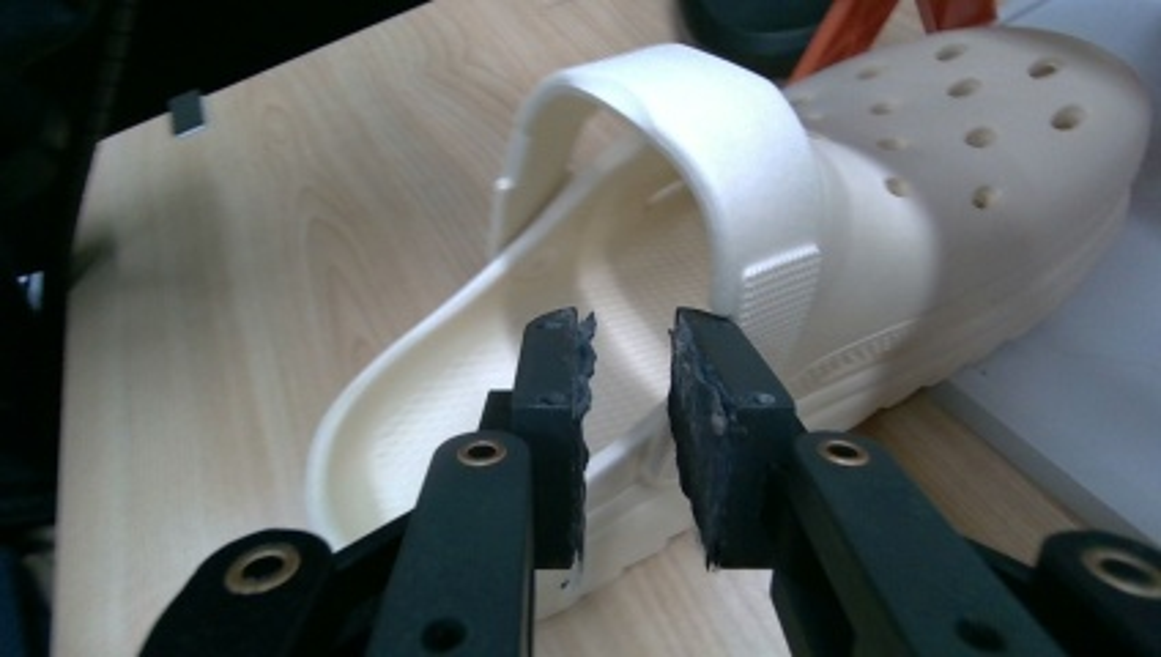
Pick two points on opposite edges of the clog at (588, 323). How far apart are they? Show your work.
Actual size ~ 26.6 cm
Endpoints: (309, 492), (1063, 36)
Size in the image = sqrt((1063 - 309)**2 + (492 - 36)**2) = 881 px
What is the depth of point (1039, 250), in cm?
16.0
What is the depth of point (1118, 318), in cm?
19.2
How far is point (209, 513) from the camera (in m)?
0.214
